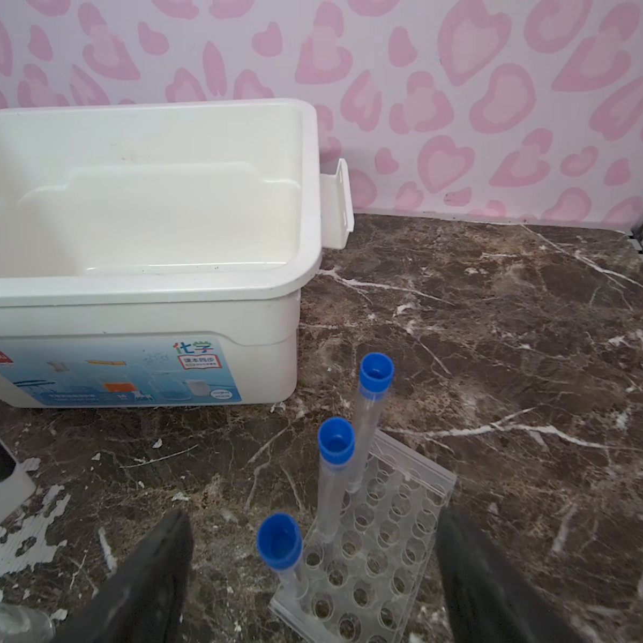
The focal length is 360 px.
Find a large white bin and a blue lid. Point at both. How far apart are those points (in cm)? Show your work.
Large white bin: at (116, 239), depth ~ 42.6 cm
Blue lid: at (279, 541), depth ~ 12.8 cm
Difference in the image plane ~ 27.4 cm
Depth difference = 42.6 - 12.8 = 29.8 cm
Straight-line distance = sqrt(difference in the image plane**2 + depth difference**2) = sqrt(27.4**2 + 29.8**2) = 40.5 cm
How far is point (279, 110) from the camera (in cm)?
33.4
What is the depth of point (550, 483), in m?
0.291
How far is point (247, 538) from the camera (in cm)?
27.4
